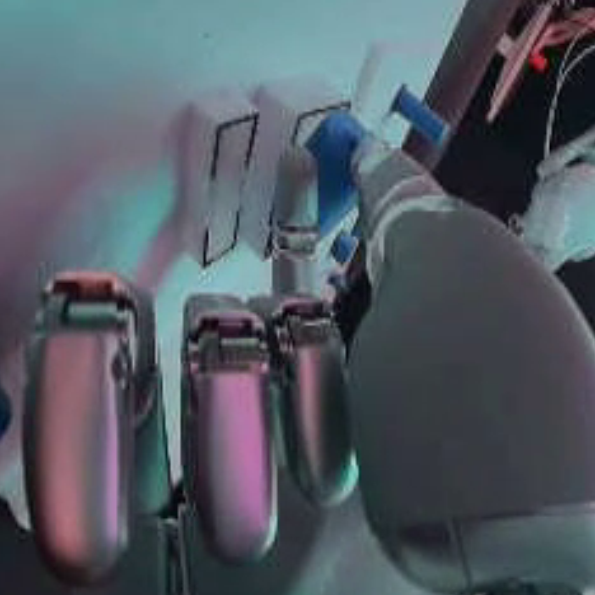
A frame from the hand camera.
measured depth of the spot at [176, 275]: 15.7 cm
measured depth of the spot at [113, 204]: 10.6 cm
measured depth of the spot at [578, 169]: 28.1 cm
